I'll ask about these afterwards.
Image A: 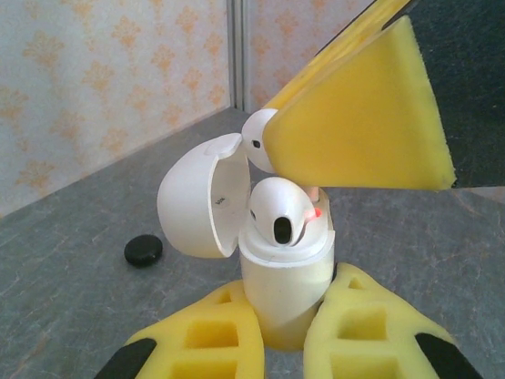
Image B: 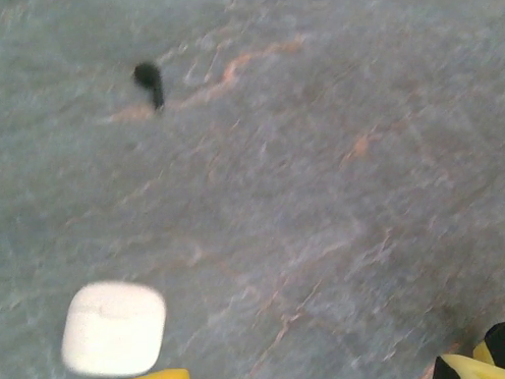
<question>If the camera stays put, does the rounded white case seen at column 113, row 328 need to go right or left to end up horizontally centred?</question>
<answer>Right.</answer>
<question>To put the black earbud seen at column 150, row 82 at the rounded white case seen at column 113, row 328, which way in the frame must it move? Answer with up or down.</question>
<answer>Down.</answer>
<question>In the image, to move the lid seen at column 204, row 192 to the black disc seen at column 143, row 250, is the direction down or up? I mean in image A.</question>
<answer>Down.</answer>
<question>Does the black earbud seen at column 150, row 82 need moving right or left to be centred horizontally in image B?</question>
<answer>Right.</answer>
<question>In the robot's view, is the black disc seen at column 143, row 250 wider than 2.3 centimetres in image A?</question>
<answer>Yes.</answer>
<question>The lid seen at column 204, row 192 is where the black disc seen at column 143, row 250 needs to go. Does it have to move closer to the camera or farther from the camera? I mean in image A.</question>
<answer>Closer.</answer>
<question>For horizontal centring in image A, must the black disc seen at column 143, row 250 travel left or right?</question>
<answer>Right.</answer>
